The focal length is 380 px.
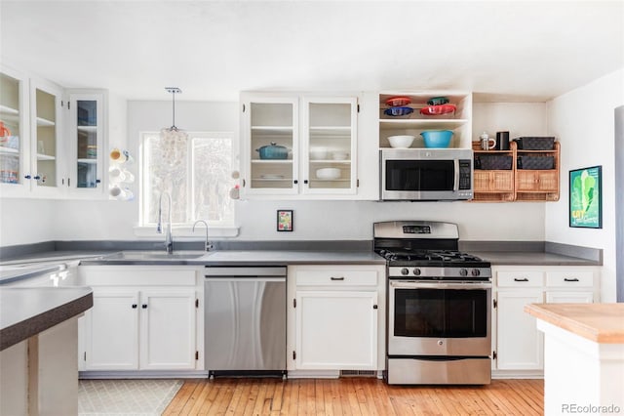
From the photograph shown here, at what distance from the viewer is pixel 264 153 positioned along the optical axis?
3.12 metres

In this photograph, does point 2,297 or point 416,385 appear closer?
point 2,297

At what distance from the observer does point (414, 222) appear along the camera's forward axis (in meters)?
3.39

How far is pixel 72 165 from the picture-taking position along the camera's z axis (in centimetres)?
304

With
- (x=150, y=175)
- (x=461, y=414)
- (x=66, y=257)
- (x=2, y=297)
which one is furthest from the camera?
(x=150, y=175)

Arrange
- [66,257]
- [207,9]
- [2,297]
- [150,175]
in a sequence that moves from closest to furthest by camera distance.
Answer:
[2,297], [207,9], [66,257], [150,175]

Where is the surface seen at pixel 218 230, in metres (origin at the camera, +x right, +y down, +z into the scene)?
(-0.82, 0.20, 3.38)

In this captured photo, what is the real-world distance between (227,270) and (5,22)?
189cm

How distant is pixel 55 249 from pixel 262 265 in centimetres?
196

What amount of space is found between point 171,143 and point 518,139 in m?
2.87

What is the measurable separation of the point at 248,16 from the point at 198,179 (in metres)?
1.89

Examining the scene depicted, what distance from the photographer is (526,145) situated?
10.5 feet

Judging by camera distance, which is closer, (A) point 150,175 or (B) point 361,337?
(B) point 361,337

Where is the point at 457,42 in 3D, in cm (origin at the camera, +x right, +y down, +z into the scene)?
(82, -93, 215)

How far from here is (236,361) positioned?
2.78m

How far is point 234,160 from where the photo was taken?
342 centimetres

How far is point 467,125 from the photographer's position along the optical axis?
310 centimetres

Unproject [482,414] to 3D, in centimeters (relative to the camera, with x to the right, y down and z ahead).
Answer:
(108, 131, 243)

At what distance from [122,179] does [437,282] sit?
8.66 feet

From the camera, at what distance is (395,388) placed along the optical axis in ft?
9.05

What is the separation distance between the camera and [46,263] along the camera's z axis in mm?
2643

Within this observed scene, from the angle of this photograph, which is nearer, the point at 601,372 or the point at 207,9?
the point at 601,372

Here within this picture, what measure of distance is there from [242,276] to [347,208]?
3.82ft
